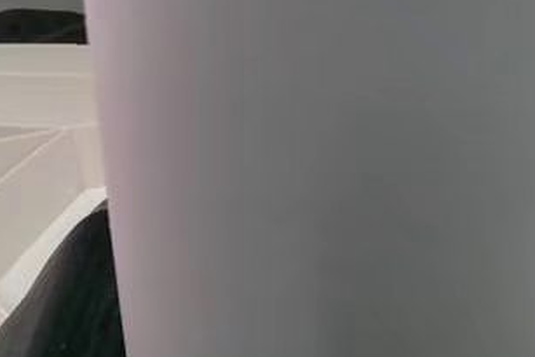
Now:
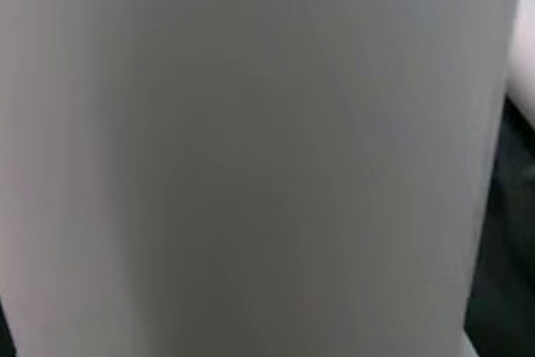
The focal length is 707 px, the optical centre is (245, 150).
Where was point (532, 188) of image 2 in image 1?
on the gripper
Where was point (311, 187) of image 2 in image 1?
out of view
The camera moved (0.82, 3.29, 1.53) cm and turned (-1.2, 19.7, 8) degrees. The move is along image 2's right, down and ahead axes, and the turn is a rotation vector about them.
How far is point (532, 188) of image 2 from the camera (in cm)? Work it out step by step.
Match in image 1: it moves with the camera, so can't triangulate
Estimated depth ≈ 8.9 cm
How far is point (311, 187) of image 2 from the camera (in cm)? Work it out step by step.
Match in image 1: out of view, so can't triangulate
Estimated depth ≈ 5.2 cm
